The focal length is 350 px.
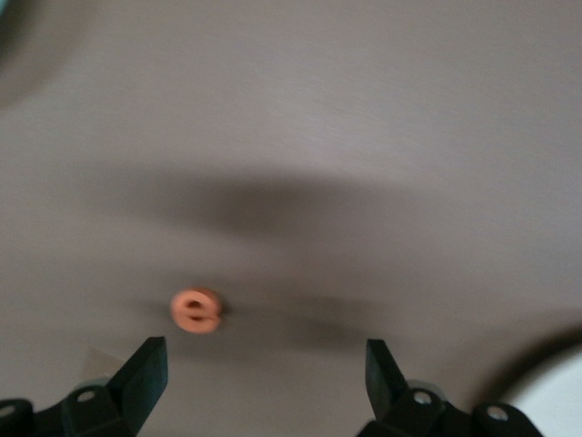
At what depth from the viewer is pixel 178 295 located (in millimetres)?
208

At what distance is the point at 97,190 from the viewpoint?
200 millimetres

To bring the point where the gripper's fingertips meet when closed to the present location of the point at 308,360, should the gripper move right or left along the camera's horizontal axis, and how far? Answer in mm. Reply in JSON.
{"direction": "right", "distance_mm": 20}

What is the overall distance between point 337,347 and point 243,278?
0.070 m

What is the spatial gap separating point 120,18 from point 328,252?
0.554 ft

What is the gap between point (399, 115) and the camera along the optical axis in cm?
18.8

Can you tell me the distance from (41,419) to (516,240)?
22.6cm

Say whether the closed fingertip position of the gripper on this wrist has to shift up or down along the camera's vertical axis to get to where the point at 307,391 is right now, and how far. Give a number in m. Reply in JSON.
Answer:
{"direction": "down", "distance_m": 0.046}

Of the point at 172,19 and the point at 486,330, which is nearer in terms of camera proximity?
the point at 172,19

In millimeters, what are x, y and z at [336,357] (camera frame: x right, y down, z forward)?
(26, 83, 212)

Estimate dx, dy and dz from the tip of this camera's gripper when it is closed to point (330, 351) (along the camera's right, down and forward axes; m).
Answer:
(0.033, 0.020, 0.047)

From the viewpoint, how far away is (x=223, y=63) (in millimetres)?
187

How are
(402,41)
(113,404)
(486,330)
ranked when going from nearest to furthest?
1. (113,404)
2. (402,41)
3. (486,330)

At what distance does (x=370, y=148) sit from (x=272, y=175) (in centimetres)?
5.6

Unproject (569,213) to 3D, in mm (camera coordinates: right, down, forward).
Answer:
(153, -4, 193)

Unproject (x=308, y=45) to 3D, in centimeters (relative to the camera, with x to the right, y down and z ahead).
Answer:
(0.8, -9.1, 18.4)

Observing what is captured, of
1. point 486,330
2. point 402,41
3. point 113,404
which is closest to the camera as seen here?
point 113,404

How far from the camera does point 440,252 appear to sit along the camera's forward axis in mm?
199

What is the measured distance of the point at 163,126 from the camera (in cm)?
19.3

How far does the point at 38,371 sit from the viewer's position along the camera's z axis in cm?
21.9

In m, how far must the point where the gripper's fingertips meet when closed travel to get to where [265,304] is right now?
0.045

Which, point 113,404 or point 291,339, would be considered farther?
point 291,339

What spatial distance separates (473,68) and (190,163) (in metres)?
0.160

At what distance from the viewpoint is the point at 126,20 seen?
18.5 centimetres

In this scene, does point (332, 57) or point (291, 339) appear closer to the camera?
point (332, 57)

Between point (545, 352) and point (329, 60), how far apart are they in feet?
0.684

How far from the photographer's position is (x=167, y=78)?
7.44 inches
